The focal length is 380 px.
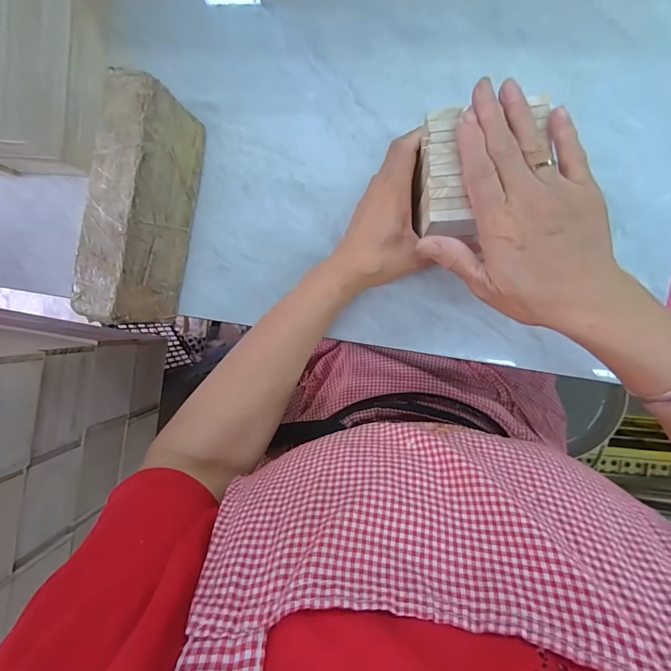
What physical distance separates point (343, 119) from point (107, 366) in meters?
0.440

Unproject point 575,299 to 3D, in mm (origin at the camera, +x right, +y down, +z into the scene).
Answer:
(159, -24, 252)

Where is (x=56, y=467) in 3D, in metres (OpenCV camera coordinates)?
(-0.338, 0.160, 0.461)

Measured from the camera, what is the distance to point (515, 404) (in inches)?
18.33

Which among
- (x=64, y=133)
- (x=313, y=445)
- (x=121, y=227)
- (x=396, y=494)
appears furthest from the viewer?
(x=64, y=133)

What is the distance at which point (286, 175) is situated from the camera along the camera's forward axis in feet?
1.343

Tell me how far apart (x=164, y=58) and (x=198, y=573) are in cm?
48.6

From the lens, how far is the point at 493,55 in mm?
381

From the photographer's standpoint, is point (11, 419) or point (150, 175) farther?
point (11, 419)

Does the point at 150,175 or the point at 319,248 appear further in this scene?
the point at 319,248

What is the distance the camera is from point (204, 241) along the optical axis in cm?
41.7

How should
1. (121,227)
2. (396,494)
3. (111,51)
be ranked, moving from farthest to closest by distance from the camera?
(111,51) → (121,227) → (396,494)

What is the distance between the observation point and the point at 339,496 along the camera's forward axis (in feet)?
0.670

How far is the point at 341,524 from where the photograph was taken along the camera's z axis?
18.6cm

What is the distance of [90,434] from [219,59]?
490 mm

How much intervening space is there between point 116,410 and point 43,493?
0.454ft

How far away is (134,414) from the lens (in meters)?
0.608

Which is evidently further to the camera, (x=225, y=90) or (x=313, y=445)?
(x=225, y=90)

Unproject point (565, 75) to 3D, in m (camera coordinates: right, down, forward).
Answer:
(0.227, -0.258, 0.377)

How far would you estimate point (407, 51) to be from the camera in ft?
1.264

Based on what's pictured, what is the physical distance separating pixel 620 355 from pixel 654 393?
34mm

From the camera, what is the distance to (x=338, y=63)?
0.394 metres

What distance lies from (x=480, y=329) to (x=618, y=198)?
186 millimetres
